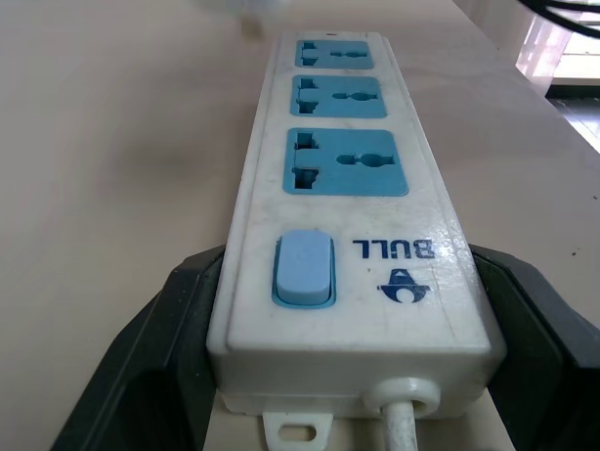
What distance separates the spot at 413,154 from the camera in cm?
about 11.3 centimetres

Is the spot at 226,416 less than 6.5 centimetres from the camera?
no

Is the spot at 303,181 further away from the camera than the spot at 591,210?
no

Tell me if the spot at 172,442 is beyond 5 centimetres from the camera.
yes

